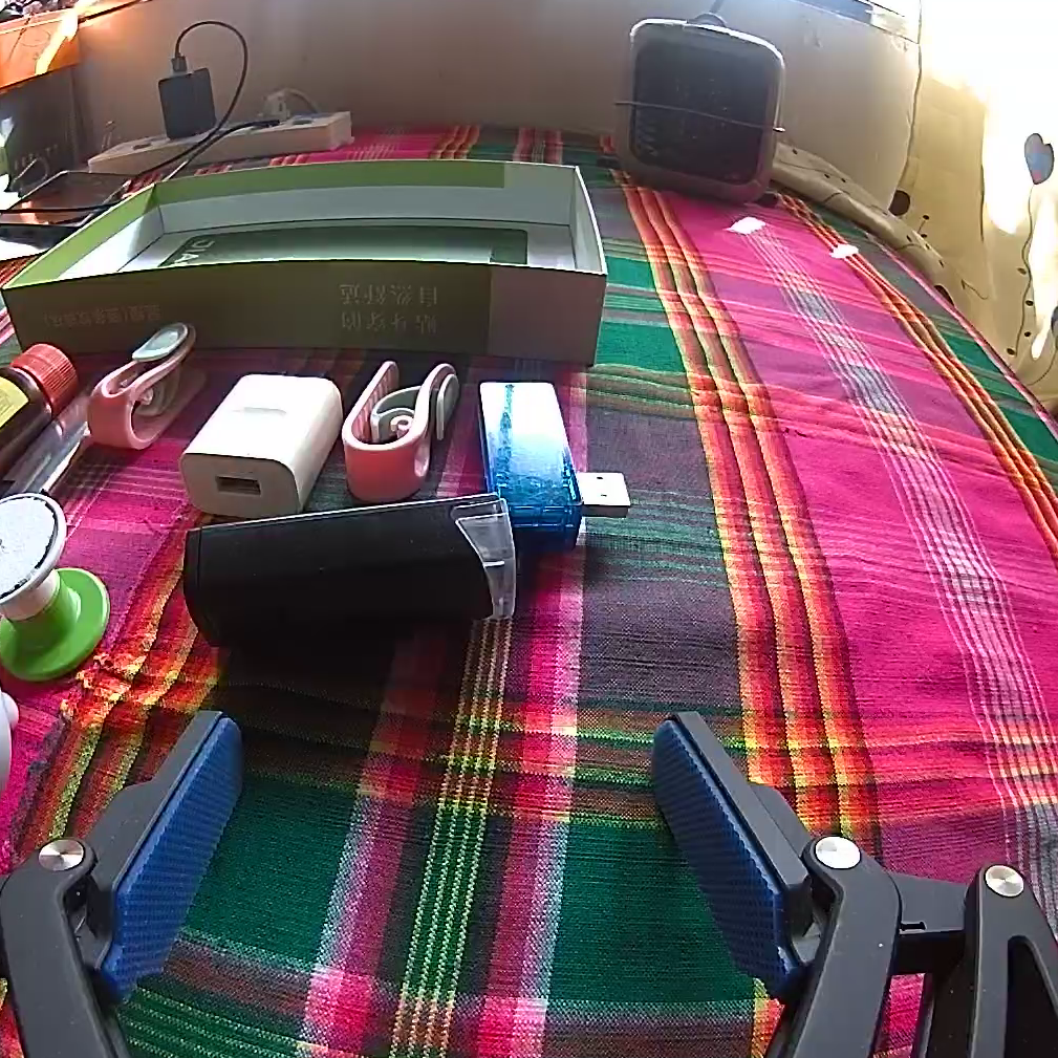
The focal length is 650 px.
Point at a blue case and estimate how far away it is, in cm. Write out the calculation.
Pixel: (524, 439)
Opposite edges: (486, 472), (571, 457)
Span in pixels = √((571 − 486)² + (472 − 457)²) = 86 px
Actual span ≈ 2.2 cm
Depth = focal length × actual span / span in pixels = 650 × 2.2 / 86 = 16.6 cm
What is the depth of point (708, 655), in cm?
13.4
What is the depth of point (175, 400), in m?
0.199
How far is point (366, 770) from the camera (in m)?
0.118
